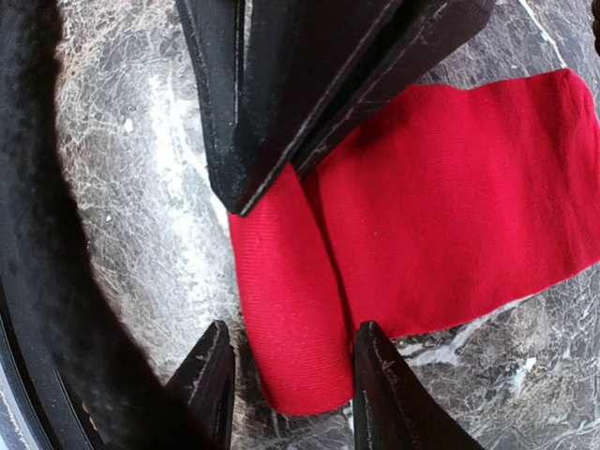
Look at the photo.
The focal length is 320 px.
How far is pixel (308,157) to pixel (559,321)?
[1] 128 millimeters
[2] 81 millimeters
1
Based on this photo, what's the distance between pixel (474,234) and pixel (455,365)?
[1] 50 millimeters
[2] 108 millimeters
1
is pixel (307,270) nearer to camera compared to pixel (492,32)
[1] No
[2] Yes
2
What's the camera depth reading for pixel (474,234)?
[1] 27 millimeters
[2] 62 millimeters
[3] 41 millimeters
[4] 93 millimeters
4
At what distance from the camera does pixel (308,157) appear?
[1] 251 millimeters
[2] 454 millimeters
[3] 139 millimeters
[4] 77 millimeters
4
